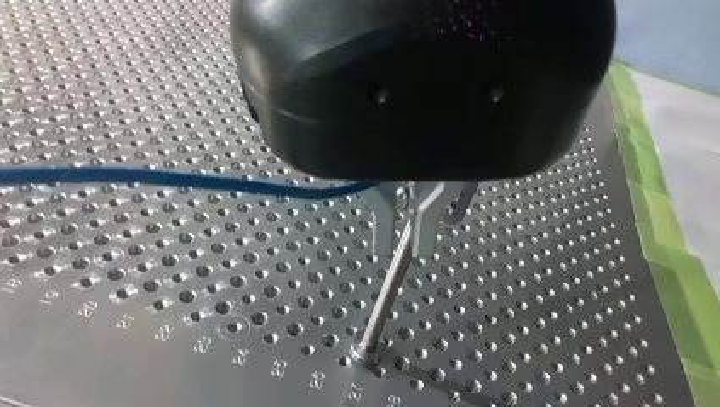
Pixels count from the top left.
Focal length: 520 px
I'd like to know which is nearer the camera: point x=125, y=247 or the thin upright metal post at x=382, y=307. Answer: thin upright metal post at x=382, y=307
